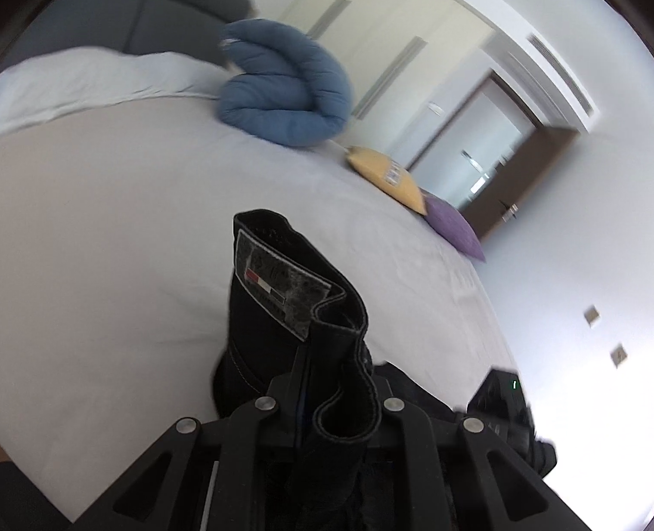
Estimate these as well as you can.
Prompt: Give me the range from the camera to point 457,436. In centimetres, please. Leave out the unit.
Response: 6.1

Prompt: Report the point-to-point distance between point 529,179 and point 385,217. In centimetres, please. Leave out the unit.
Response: 212.5

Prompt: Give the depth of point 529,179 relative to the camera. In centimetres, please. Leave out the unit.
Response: 188.8

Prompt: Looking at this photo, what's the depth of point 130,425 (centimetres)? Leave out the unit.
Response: 13.6

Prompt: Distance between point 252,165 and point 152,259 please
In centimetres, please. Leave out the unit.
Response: 40.9

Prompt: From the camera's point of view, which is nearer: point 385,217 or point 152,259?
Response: point 152,259

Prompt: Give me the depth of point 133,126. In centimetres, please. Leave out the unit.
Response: 43.9

